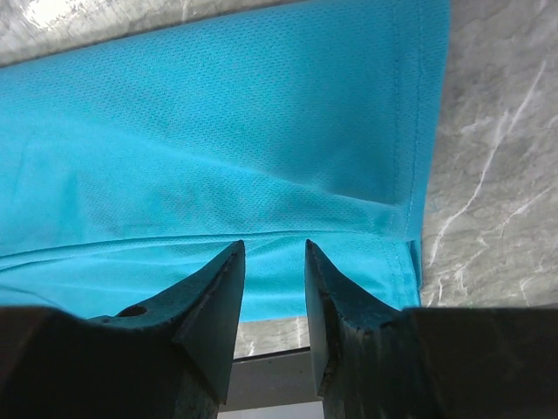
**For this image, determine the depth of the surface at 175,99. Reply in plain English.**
14.6 cm, roughly.

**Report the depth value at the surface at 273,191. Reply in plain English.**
Around 17.4 cm.

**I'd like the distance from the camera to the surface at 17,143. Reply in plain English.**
It's about 16.8 cm away.

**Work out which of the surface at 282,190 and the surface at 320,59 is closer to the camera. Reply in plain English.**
I'd say the surface at 320,59.

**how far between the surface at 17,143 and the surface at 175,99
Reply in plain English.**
Roughly 9.0 cm.

